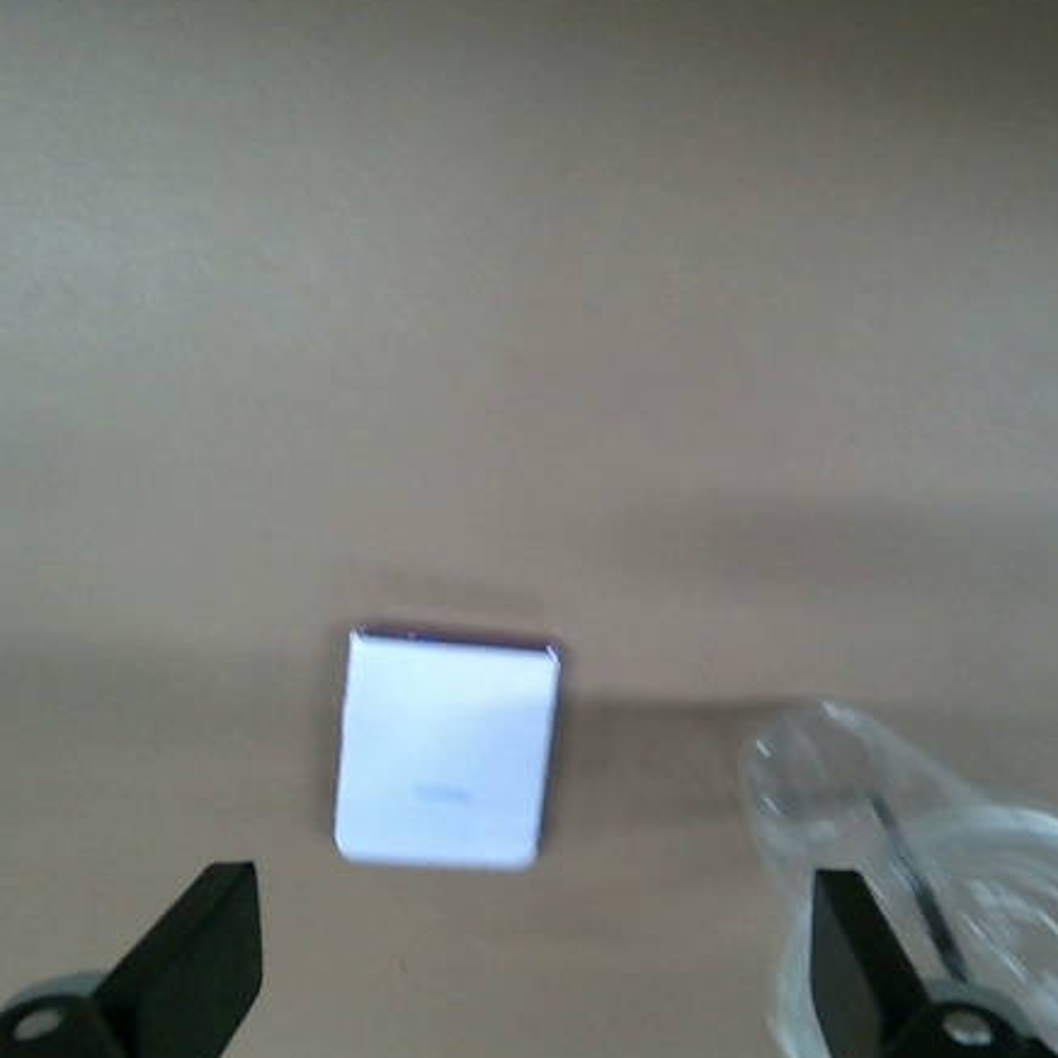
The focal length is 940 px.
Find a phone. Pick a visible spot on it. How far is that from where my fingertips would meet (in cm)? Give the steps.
Where the fingertips would meet: pixel (546, 891), depth ≈ 16.4 cm
Phone: pixel (445, 751), depth ≈ 34.8 cm
Ahead = object depth − fingertip depth = 34.8 − 16.4 = 18.4 cm
Right of the fingertips ≈ -4.9 cm
Down from the fingertips ≈ 1.5 cm
Straight-line distance = √(ahead² + right² + down²) = √(18.4² + (-4.9)² + 1.5²) = 19.1 cm
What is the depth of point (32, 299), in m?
0.32
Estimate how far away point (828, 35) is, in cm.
32.7
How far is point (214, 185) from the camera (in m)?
0.32
